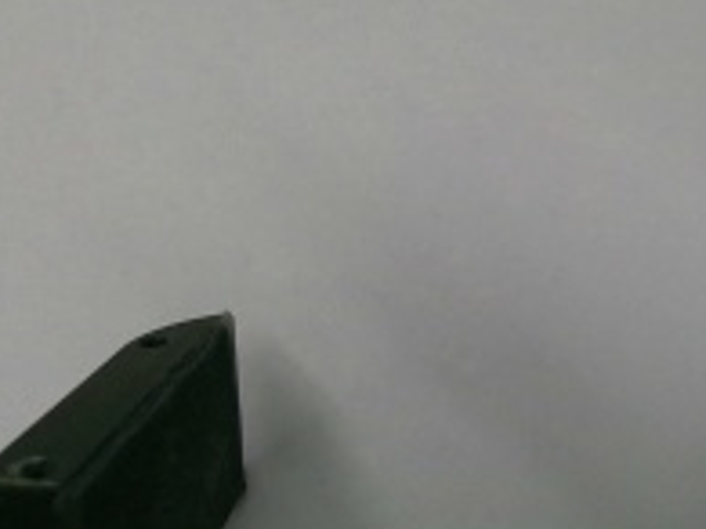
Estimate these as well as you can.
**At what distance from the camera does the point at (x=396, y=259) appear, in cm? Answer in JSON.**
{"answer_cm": 11.8}

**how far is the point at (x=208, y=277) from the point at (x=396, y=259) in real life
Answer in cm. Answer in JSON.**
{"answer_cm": 2.8}

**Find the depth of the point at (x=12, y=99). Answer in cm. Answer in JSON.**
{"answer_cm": 14.4}

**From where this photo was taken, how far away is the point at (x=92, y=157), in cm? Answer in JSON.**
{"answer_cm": 13.5}

